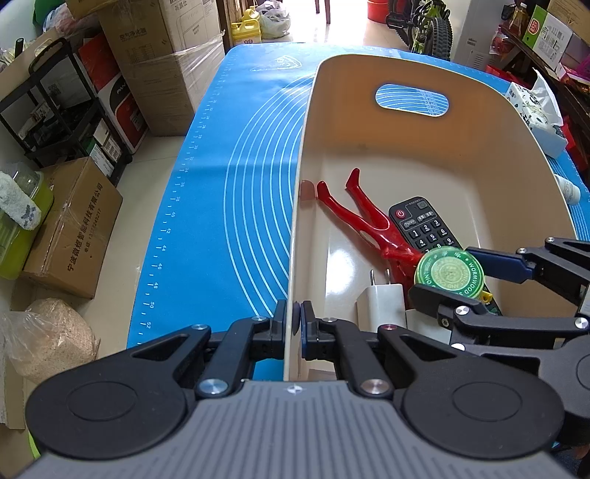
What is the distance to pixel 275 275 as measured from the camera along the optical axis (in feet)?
0.796

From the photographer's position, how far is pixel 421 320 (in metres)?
0.165

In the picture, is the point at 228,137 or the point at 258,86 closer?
the point at 228,137

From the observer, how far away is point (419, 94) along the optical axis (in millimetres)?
362

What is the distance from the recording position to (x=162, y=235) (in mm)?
264

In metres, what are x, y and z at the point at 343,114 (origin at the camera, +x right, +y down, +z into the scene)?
(0.049, -0.131, 0.260)

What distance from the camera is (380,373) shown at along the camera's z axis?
0.063 m

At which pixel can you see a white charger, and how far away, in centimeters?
[380,306], 17.8 centimeters

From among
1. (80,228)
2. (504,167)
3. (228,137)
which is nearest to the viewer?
(504,167)

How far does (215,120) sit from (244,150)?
0.080m

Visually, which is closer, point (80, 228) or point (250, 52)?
point (250, 52)

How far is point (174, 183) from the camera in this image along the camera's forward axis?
0.962ft

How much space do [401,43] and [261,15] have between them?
0.928 meters

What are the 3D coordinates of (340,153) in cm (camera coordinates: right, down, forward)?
(4.9, -9.6, 29.0)

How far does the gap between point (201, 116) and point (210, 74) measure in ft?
2.466

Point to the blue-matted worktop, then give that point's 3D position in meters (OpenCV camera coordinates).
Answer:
(229, 192), at (-0.071, -0.052, 0.284)

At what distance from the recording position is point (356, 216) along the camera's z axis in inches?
9.48

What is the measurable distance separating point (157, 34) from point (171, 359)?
90.7 cm

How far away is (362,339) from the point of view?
85mm
